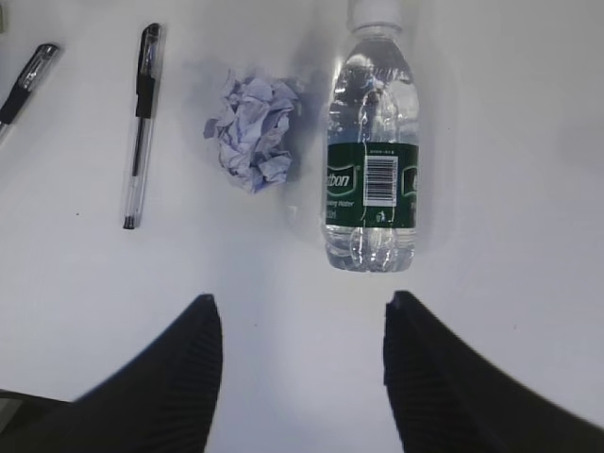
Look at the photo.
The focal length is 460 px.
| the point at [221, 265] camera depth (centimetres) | 35.3 |
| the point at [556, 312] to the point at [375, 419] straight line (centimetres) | 15.7 |
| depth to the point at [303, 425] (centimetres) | 35.6 |
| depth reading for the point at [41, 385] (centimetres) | 36.1 |
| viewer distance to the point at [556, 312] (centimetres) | 34.7 |
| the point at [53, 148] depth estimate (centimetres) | 35.2 |
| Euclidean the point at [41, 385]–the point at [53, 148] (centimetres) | 18.3 |
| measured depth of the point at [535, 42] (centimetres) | 33.9 |
